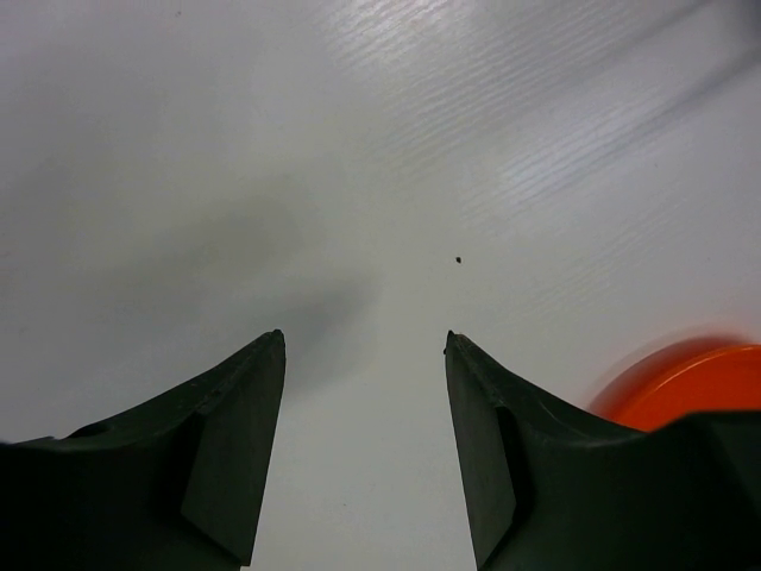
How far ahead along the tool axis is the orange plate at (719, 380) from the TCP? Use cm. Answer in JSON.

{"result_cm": 5.1}

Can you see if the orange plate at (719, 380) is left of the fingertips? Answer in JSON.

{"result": false}

